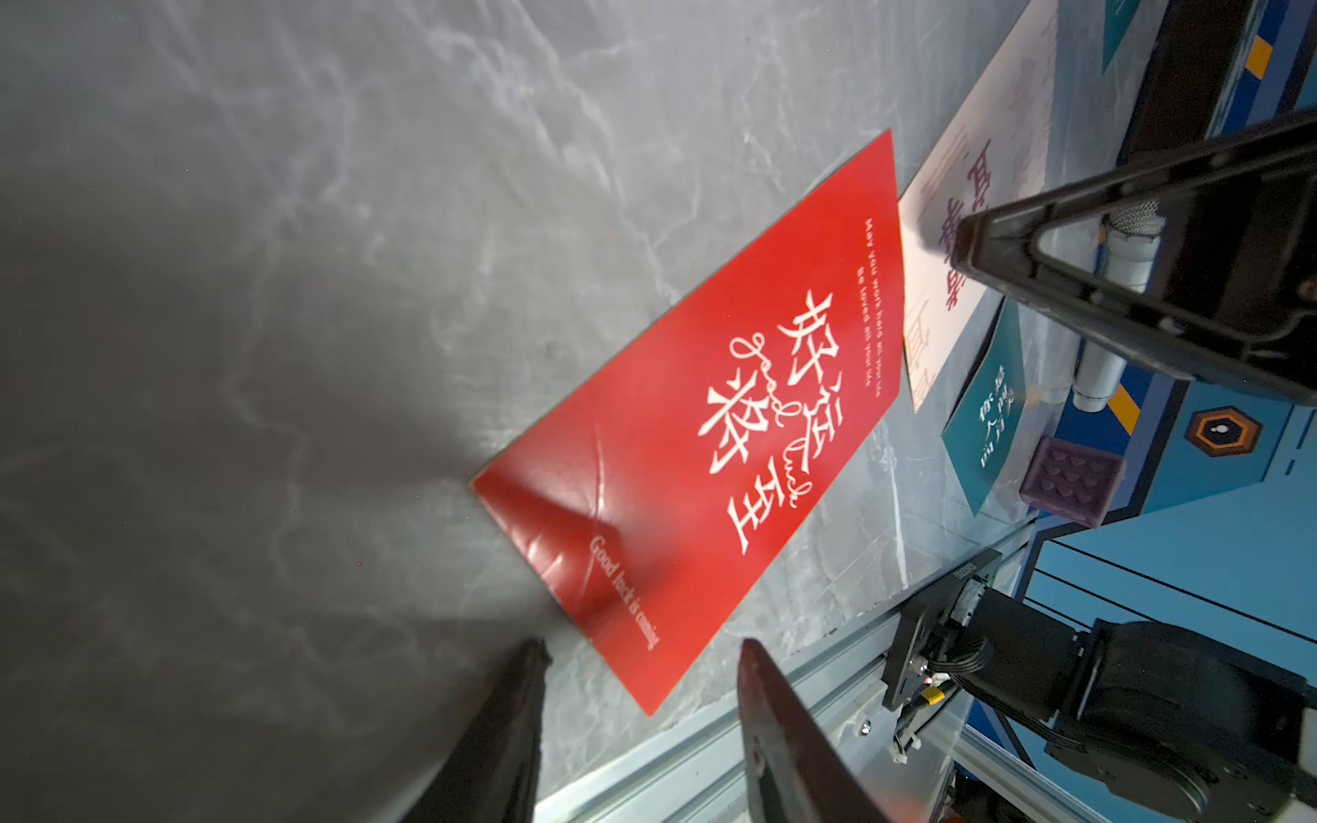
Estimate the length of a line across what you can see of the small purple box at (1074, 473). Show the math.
Real size ≈ 5.9 cm
Edges: (1059, 515), (1085, 447)
Size in pixels = √((1085 − 1059)² + (515 − 447)²) = 73 px
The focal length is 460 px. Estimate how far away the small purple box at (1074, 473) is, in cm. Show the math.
Depth = focal length × real size / size in pixels = 460 × 5.9 / 73 = 37.2 cm
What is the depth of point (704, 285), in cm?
9.8
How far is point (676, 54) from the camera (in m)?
0.080
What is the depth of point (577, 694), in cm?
10.6
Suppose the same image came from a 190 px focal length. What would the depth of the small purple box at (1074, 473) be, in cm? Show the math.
Depth = focal length × real size / size in pixels = 190 × 5.9 / 73 = 15.4 cm
